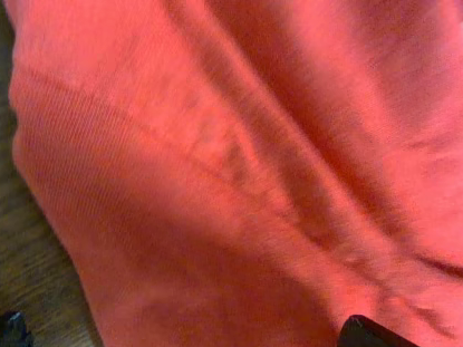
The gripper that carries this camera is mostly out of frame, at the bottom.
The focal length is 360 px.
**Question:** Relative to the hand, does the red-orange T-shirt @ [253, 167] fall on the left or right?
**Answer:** Right, as far as I can tell.

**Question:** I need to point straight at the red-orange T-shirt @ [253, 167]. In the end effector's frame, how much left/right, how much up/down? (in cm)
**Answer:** Move the gripper 2.0 cm to the right and 3.7 cm up.

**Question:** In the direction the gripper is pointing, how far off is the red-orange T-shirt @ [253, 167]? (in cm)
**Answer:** The red-orange T-shirt @ [253, 167]: 2.3 cm.

